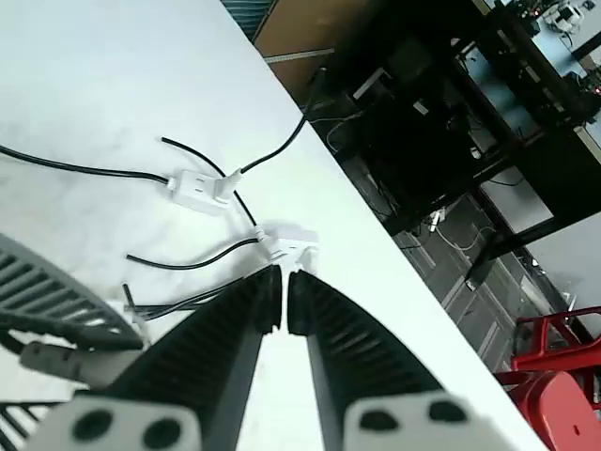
Relative to the camera, the white socket seen at (x=292, y=242) sits at a depth of 15.9 in.
The depth at point (x=266, y=406) is 13.4 in.
Point (x=235, y=116) and the white socket seen at (x=292, y=242) are 6.7 in apart.
